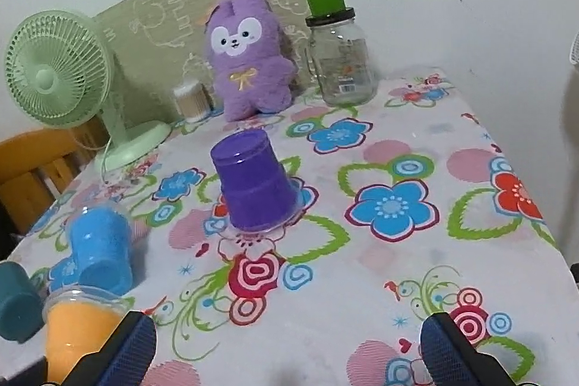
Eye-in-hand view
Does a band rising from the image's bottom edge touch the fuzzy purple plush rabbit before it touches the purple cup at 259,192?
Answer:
no
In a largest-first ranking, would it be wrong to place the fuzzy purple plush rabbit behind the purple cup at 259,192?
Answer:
yes
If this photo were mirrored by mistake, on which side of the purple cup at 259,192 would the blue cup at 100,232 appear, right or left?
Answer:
right
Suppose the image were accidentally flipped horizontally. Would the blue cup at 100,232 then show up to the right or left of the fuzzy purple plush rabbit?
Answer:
right
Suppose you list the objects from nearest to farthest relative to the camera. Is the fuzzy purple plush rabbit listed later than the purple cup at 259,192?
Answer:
yes
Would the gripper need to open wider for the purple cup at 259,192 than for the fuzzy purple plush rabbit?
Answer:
no
